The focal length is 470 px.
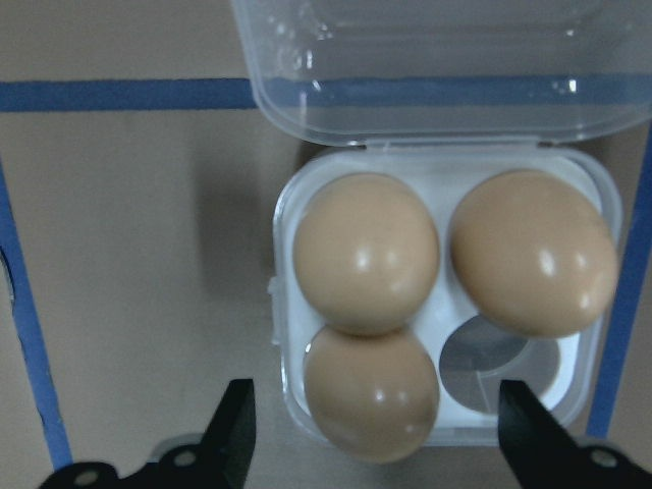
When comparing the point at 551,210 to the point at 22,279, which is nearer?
the point at 551,210

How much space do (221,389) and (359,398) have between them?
83mm

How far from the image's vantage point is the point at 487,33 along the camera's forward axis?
0.148 meters

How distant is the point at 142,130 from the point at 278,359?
0.330 feet

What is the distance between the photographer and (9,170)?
16.6 centimetres

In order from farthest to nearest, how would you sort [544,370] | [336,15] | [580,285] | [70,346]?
[70,346] > [544,370] > [336,15] > [580,285]

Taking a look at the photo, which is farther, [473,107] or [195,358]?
[195,358]

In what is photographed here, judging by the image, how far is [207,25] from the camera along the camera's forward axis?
15.1 cm

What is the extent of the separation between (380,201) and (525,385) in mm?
68

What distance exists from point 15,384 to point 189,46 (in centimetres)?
15.6

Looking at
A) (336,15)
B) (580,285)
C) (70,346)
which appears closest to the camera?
(580,285)

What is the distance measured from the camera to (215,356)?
19.1 centimetres

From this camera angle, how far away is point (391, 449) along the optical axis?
0.451ft

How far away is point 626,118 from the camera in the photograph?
0.160 meters

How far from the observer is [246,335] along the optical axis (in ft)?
0.616

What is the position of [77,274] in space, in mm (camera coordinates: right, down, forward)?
(-96, 11, 180)

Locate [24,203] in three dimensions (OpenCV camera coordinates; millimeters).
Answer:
(-111, -15, 170)

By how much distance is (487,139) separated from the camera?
13.6 cm

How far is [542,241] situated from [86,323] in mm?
168

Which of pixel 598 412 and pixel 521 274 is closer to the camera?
pixel 521 274

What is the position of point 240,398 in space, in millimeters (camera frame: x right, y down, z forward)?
(-25, 43, 132)

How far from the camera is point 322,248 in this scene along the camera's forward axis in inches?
4.85
